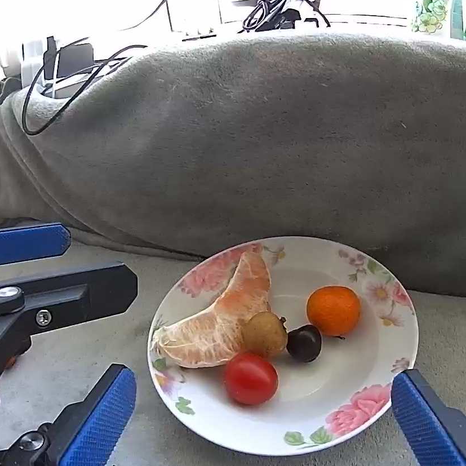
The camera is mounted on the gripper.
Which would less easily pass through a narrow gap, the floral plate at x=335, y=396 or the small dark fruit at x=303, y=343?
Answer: The floral plate.
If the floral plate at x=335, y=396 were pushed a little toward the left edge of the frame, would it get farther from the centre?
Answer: No.
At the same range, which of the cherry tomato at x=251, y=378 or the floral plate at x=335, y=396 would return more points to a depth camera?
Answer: The floral plate.
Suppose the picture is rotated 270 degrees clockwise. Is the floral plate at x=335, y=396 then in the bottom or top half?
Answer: Top.
